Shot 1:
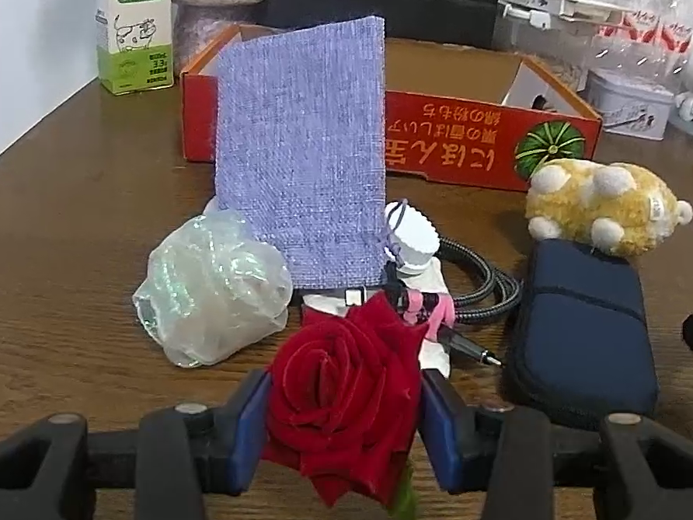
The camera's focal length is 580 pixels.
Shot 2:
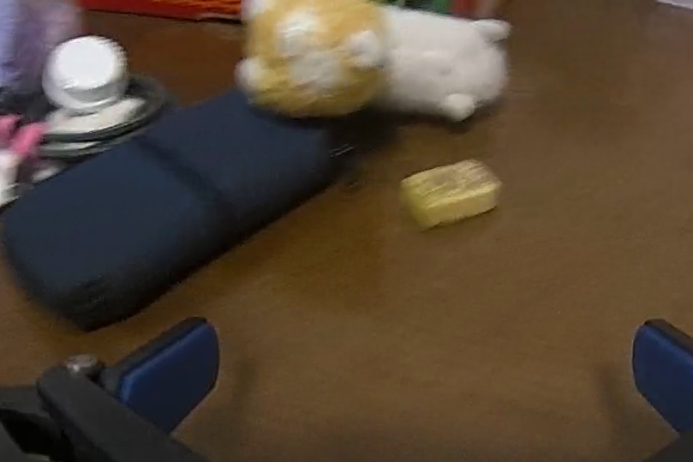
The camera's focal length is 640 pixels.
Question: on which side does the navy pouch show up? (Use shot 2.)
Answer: left

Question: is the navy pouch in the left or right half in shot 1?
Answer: right

